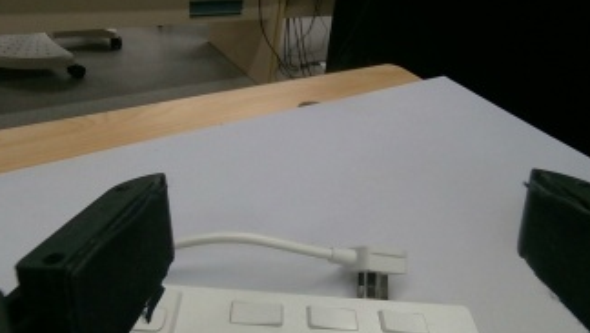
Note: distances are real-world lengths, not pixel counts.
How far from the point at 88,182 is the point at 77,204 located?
2.5cm

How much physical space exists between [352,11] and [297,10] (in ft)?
1.047

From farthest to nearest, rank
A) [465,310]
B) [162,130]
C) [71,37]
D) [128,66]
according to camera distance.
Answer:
[71,37]
[128,66]
[162,130]
[465,310]

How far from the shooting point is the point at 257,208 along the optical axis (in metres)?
0.328

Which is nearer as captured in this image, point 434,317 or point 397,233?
point 434,317

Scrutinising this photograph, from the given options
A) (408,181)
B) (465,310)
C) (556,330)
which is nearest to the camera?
(465,310)

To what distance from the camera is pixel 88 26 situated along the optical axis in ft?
4.212

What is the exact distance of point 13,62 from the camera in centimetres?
153.9

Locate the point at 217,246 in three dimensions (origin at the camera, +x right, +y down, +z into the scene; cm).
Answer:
(-5.6, 5.8, 29.0)

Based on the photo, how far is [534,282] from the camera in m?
0.310

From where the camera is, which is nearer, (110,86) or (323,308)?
(323,308)

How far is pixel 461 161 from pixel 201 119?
299 millimetres

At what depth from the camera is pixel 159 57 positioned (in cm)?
193.9

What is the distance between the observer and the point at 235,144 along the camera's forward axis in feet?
1.290

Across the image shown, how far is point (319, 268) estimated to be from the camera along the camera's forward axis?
289 mm

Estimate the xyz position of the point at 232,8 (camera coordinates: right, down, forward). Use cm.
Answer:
(-24.0, -60.9, 152.1)

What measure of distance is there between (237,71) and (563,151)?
163.9 cm

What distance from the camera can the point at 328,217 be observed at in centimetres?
33.2

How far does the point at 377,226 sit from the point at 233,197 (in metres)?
0.124

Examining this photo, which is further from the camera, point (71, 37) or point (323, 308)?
point (71, 37)

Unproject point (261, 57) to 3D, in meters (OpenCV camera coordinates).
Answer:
(-0.151, -0.494, 1.790)

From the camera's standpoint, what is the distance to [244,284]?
0.880ft

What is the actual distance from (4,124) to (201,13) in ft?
2.543
